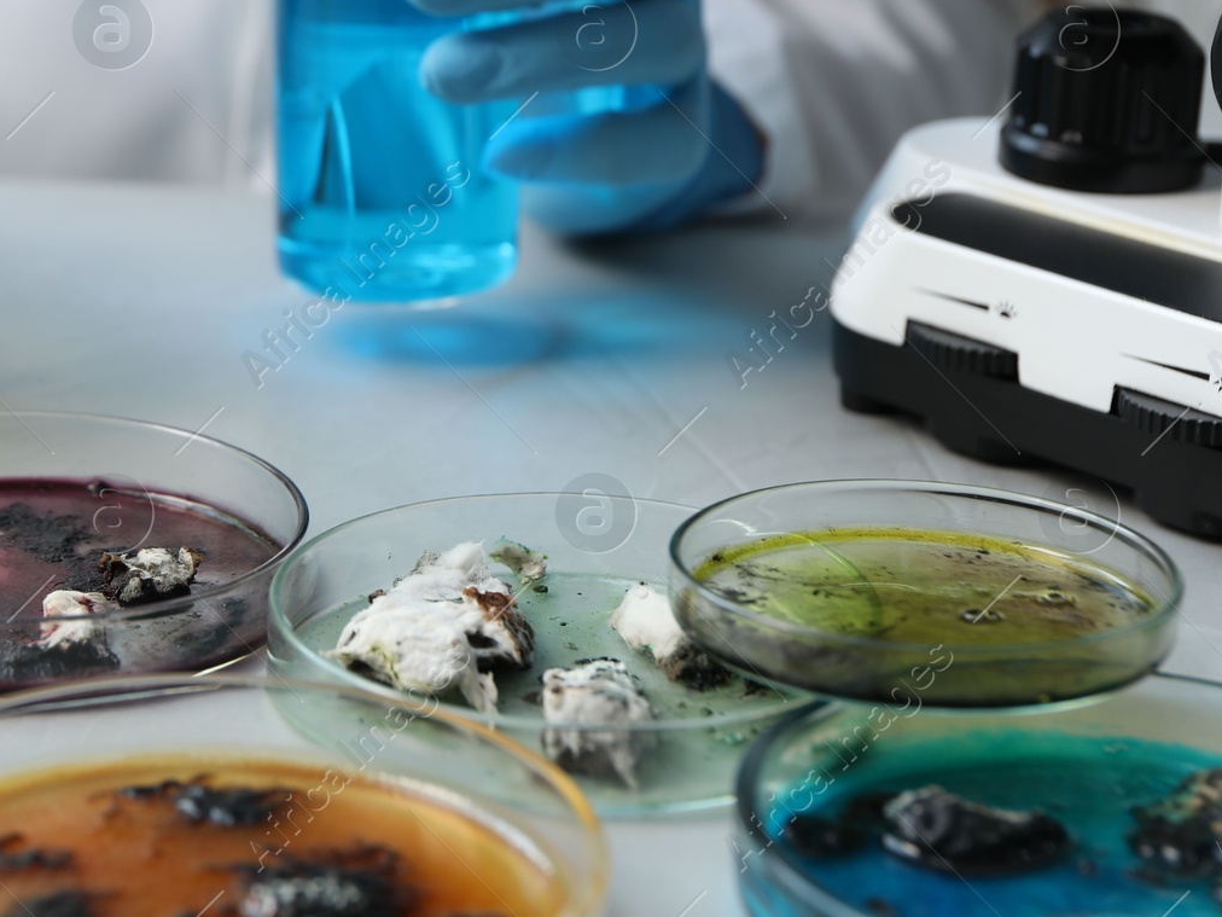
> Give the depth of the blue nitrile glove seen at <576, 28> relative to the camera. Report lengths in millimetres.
644 mm.
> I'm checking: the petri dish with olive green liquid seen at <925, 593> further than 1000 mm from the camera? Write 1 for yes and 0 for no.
0
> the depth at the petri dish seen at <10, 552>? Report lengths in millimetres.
511 mm.
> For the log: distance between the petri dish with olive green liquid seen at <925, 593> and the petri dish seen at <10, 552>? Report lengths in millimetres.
158 mm.
